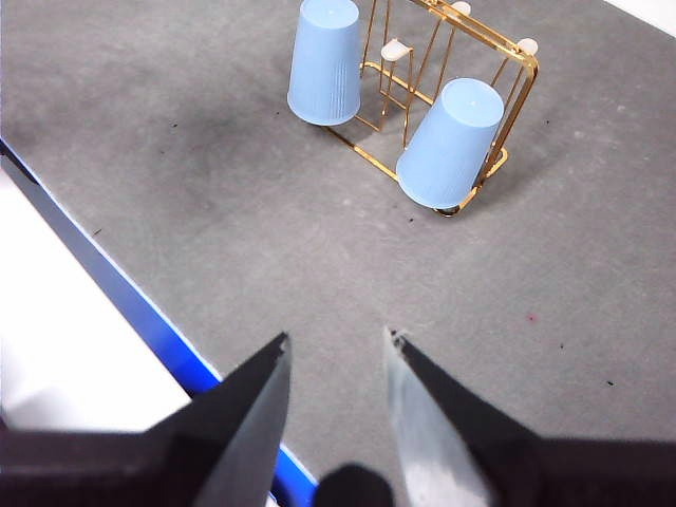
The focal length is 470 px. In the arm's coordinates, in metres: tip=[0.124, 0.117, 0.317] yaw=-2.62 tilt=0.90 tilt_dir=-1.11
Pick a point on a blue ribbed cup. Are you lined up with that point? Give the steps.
Blue ribbed cup: at (322, 97)
Where the gripper would land if lowered vertically: (310, 469)
Offset right in the picture ≈ -0.006 m, after correcting for the viewing angle (in raw pixels, the point is right of the landing spot)
Offset up in the picture ≈ 0.344 m
Picture right, in the arm's axes = (cos(yaw), sin(yaw)) = (cos(-2.62), sin(-2.62)) = (-0.867, -0.498)
Picture up, in the arm's axes = (-sin(yaw), cos(yaw)) = (0.498, -0.867)
Move = offset right × picture right + offset up × picture up = -0.006 × (-0.867, -0.498) + 0.344 × (0.498, -0.867) = (0.177, -0.295) m
Goal = tip + move = (0.124, 0.117) + (0.177, -0.295) = (0.301, -0.178) m
Distance to move = √(0.177² + (-0.295)²) = 0.344 m
Lined up (within 0.02 m)? 0.344 ≥ 0.02, so no
